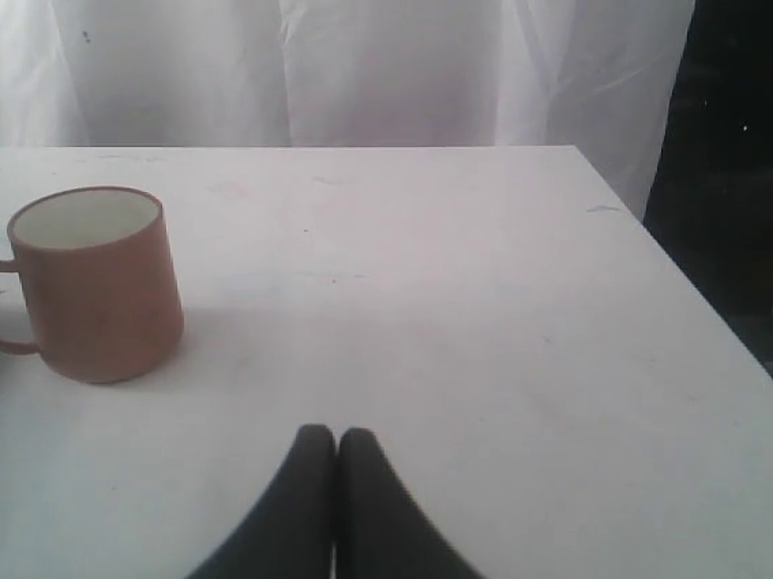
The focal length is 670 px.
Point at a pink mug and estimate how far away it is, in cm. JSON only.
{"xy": [92, 284], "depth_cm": 35.2}
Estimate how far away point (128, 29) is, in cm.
73.6
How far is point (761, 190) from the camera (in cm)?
104.0
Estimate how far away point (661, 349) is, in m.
0.419
